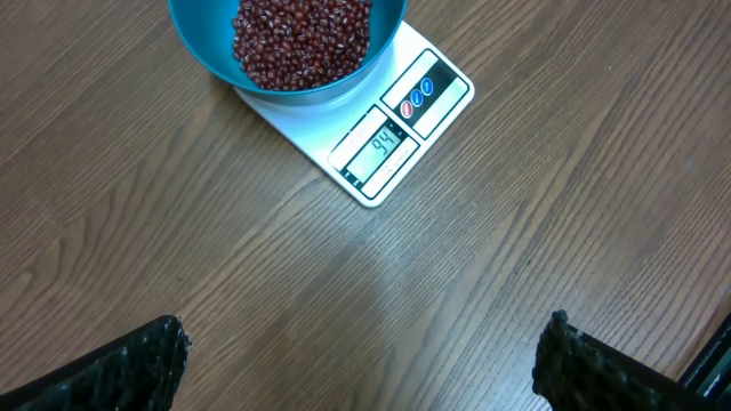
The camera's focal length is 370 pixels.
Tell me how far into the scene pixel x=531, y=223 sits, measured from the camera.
Around 34.3 cm
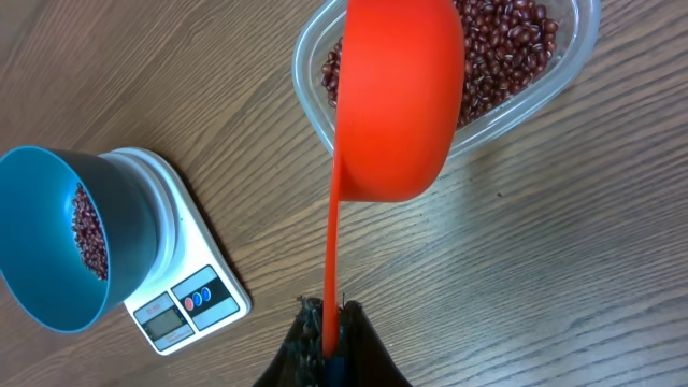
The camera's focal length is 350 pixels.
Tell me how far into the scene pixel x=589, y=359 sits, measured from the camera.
Around 25.0 cm
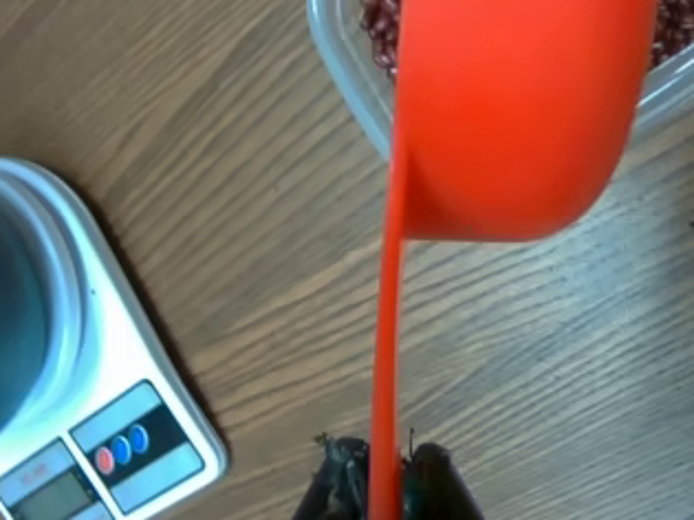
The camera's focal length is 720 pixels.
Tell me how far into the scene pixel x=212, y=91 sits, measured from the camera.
Around 36.2 cm
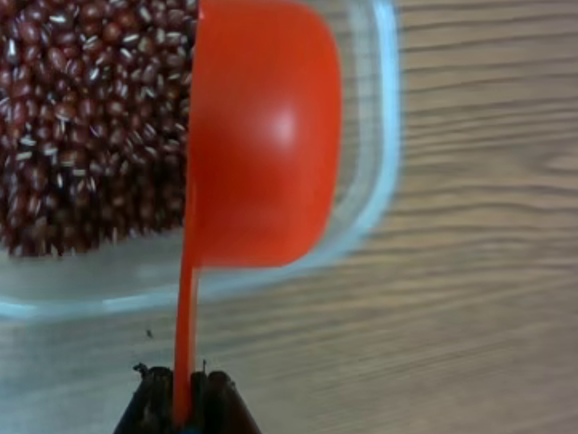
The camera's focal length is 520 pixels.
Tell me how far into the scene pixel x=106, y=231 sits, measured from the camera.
Around 18.2 cm
